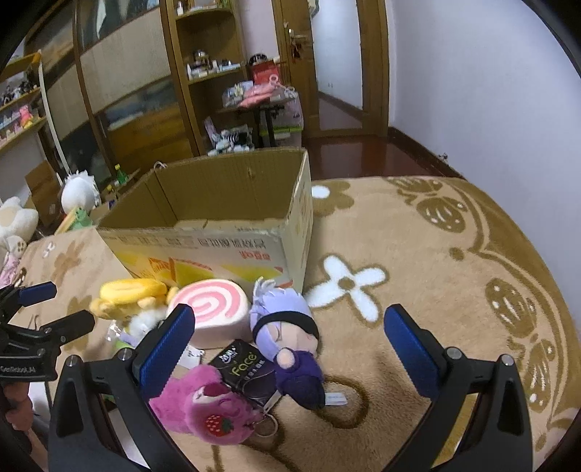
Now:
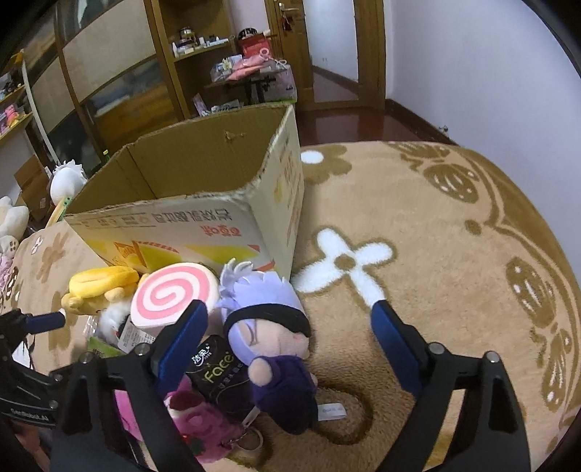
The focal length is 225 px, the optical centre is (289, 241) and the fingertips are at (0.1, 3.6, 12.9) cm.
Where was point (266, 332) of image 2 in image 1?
[288, 332]
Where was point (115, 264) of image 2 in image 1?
[141, 276]
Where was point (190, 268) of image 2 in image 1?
[222, 283]
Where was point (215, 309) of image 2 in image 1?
[245, 315]
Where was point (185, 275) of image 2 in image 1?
[218, 289]
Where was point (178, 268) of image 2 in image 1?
[211, 283]
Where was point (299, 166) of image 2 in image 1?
[310, 203]
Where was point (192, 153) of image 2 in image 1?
[216, 184]
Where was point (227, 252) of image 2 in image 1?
[256, 271]
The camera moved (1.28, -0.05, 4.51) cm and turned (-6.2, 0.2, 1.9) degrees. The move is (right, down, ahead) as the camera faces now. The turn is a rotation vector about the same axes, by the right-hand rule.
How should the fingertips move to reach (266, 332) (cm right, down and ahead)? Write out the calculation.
Match in image 1: (288, 332)
Lens distortion: small
With the camera's turn undone = (288, 332) rotated by (6.2, -0.2, -1.9) degrees = (290, 305)
Parallax in y = 305 − 332 = -27 px
Pixels from centre = 305 − 241 = 64 px
Depth = (focal length × move down − pixels from centre × move ahead) ÷ parallax = (225 × (-0.05) − 64 × 4.51) ÷ (-27) = (-11.25 − 288.64) ÷ (-27) = -299.89 ÷ (-27) = 11.1 cm
Right of the camera ≈ -1.2 cm
Down from the camera ≈ 4.8 cm
From the fingertips = (right, down, depth) − fingertips = (-1.2, 4.8, 11.1) − (0.1, 3.6, 12.9) = (-1.3, 1.2, -1.8) cm
Between the fingers? yes
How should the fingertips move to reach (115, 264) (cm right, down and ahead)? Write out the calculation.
Match in image 1: (141, 276)
Lens distortion: too large to triangulate
Depth by eye ≈ 21.0 cm
Right of the camera ≈ -21.1 cm
Down from the camera ≈ 2.8 cm
From the fingertips = (right, down, depth) − fingertips = (-21.1, 2.8, 21.0) − (0.1, 3.6, 12.9) = (-21.2, -0.8, 8.1) cm
Between the fingers? no
